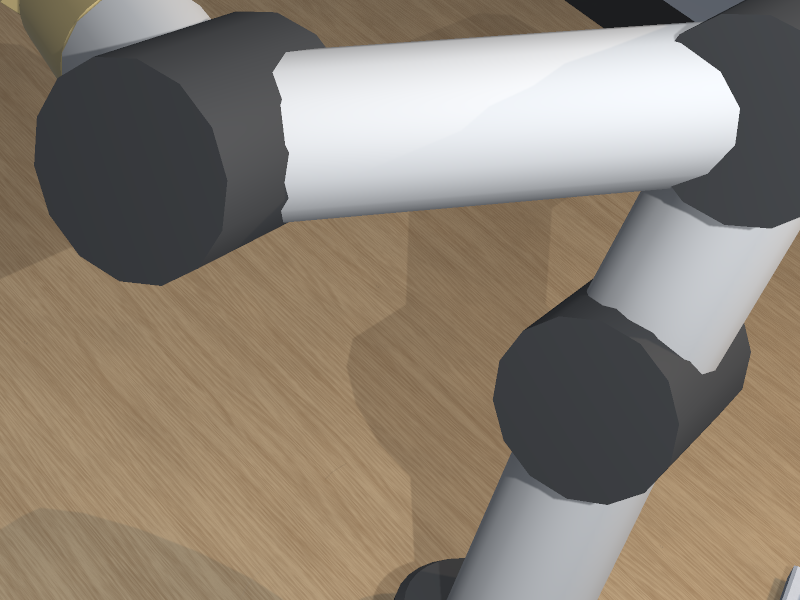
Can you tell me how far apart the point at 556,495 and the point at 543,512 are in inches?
0.47

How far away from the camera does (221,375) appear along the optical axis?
1112 mm

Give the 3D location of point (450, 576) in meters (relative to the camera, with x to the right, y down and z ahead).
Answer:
(0.026, 0.141, 0.960)

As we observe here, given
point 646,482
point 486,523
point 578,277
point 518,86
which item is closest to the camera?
point 518,86

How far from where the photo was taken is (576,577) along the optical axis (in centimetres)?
88.1

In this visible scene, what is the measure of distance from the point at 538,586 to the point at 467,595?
42mm

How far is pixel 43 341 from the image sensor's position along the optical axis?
1082 millimetres

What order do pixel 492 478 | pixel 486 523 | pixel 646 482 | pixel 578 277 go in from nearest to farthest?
pixel 646 482, pixel 486 523, pixel 492 478, pixel 578 277

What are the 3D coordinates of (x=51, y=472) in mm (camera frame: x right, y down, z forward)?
(-182, 90, 984)

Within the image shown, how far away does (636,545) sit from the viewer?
1.102 meters

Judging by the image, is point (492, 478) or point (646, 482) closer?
point (646, 482)

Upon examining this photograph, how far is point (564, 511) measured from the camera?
2.823ft

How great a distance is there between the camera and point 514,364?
832 mm

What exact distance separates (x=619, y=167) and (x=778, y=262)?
4.11 inches

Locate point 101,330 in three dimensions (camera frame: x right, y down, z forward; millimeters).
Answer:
(-176, 18, 1111)

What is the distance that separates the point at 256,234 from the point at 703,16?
3662mm

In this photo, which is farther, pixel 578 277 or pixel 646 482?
pixel 578 277

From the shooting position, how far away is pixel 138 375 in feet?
3.557

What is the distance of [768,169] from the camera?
2.453ft

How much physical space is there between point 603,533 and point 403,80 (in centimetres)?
25.9

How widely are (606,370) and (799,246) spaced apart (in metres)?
0.777

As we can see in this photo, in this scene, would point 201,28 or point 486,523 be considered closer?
point 201,28

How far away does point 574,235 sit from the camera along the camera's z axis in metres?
1.427
